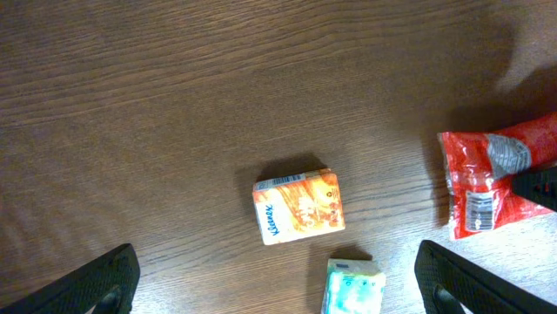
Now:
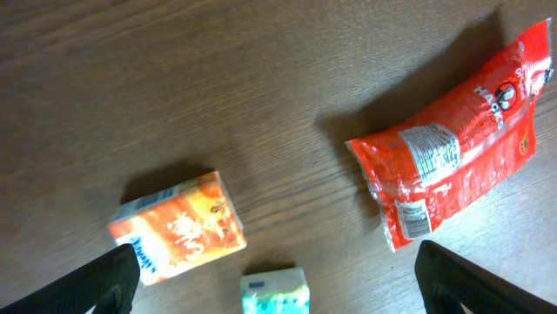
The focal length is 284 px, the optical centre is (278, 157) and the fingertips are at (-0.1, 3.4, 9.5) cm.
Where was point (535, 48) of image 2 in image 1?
out of view
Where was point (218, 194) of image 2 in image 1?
[334, 183]
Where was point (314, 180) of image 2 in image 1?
[399, 189]
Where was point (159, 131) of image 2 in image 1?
[296, 132]
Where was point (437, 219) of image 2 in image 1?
[500, 217]
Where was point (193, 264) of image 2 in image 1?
[304, 235]
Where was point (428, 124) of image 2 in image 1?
[509, 137]
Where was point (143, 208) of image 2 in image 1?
[279, 184]
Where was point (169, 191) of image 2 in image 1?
[296, 176]
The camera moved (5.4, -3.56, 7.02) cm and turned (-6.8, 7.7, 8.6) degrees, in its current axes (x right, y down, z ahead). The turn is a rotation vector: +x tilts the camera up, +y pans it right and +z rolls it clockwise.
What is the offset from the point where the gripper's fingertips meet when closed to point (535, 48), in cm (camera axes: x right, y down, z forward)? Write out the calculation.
Match in image 1: out of view, so can't triangulate
Depth ~ 19.9 cm
Right of the camera ~ 18.2 cm
Down from the camera ~ -7.7 cm
Offset = (right, down, depth) - fingertips = (18.2, -7.7, 19.9) - (-0.1, 3.4, 9.5) = (18.3, -11.1, 10.4) cm
Between the fingers? no
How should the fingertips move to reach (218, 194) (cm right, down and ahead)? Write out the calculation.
Match in image 1: (334, 183)
Lens distortion: small
Without the rotation = (334, 183) rotated by (6.8, -7.7, -8.6) degrees = (296, 143)
Parallax in x = 296 - 218 = 78 px
Pixels from centre = 296 - 278 = 18 px
Depth = (focal length * move right - pixels from centre * move ahead) / parallax = (284 * 5.4 - 18 * 7.02) / 78 = (1533.6 - 126.36) / 78 = 1407.24 / 78 = 18.0 cm
Right of the camera = (x - centre x) * depth / focal length = (218 - 278) * 18.0 / 284 = -3.8 cm
Down from the camera = (y - centre y) * depth / focal length = (194 - 157) * 18.0 / 284 = 2.3 cm
Offset = (right, down, depth) - fingertips = (-3.8, 2.3, 18.0) - (-0.1, 3.4, 9.5) = (-3.7, -1.1, 8.5) cm
Between the fingers? no
